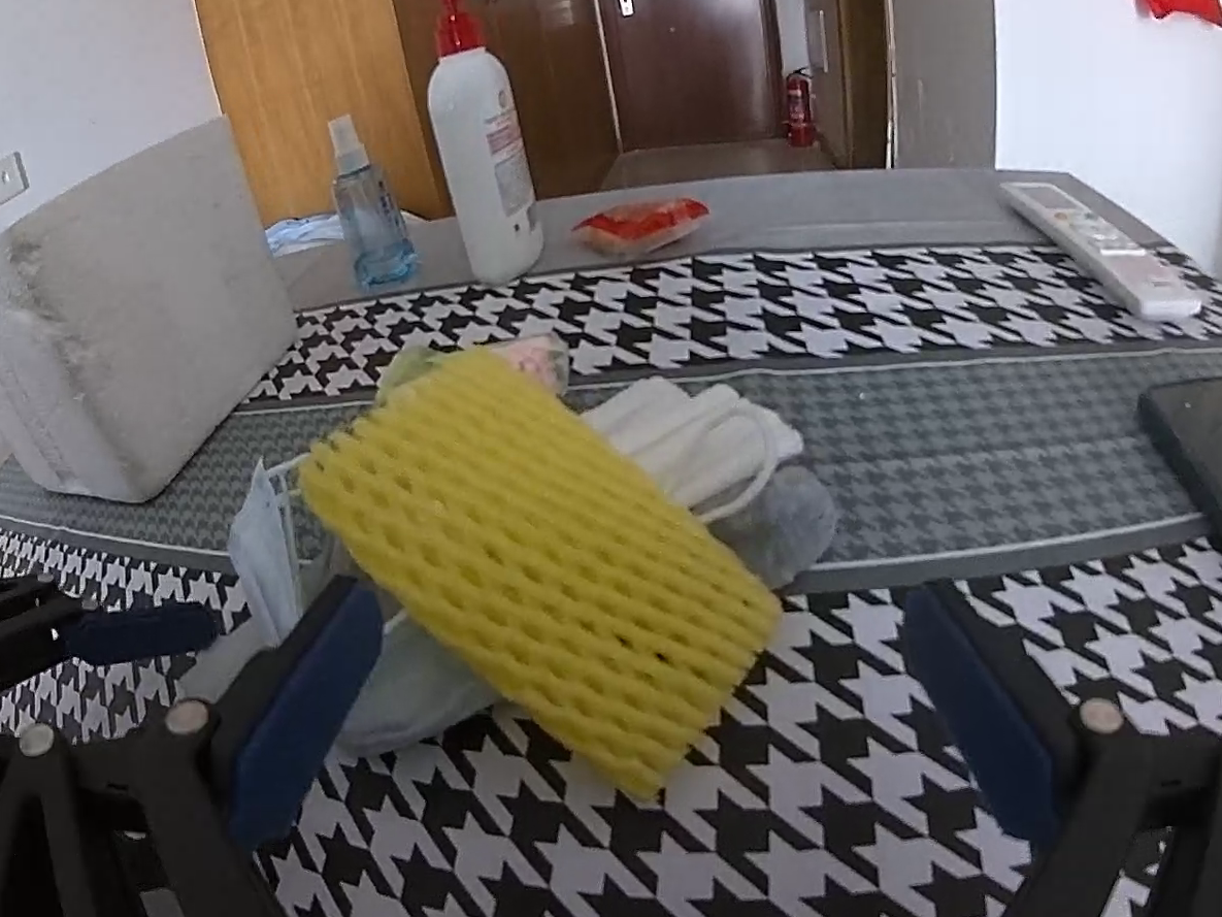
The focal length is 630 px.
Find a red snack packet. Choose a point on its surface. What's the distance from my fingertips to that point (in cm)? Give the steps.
Where the fingertips would meet: pixel (645, 574), depth ≈ 12.9 cm
Red snack packet: pixel (642, 226), depth ≈ 36.7 cm
Forward = object depth - fingertip depth = 36.7 - 12.9 = 23.8 cm
Right of the fingertips ≈ 0.0 cm
Down from the fingertips ≈ -14.0 cm
Distance = sqrt(forward^2 + right^2 + down^2) = sqrt(23.8^2 + 0.0^2 + (-14.0)^2) = 27.6 cm
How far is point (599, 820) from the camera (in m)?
0.12
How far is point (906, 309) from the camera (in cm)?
28.6
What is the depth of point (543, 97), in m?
2.21
